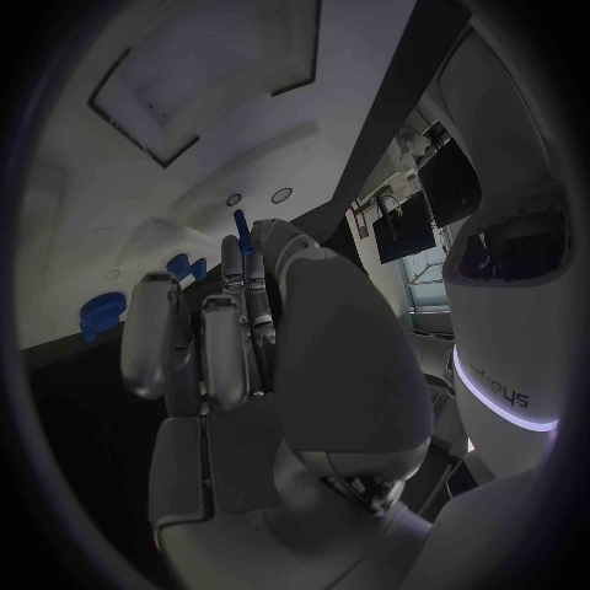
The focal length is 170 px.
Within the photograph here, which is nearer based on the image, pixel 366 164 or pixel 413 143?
pixel 366 164

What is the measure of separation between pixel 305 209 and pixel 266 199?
0.104 metres

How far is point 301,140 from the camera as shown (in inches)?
3.64

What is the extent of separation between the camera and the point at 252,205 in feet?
0.465

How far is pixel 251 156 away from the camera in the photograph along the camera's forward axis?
0.089 m

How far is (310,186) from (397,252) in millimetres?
1348

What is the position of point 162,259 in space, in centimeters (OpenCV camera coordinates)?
(-12.3, -2.6, 13.0)

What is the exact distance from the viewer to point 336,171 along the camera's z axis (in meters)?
0.169

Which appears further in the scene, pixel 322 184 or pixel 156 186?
pixel 322 184

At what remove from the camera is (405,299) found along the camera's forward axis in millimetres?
3209

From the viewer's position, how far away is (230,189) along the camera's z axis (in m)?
0.105

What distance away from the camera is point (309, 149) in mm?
104

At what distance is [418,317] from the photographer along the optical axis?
10.412 ft

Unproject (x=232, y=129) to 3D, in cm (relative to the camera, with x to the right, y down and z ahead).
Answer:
(-3.0, -6.8, 6.6)

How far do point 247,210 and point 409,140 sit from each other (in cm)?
103.2

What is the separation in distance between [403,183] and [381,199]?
218 mm

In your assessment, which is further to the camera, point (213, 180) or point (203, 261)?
point (203, 261)
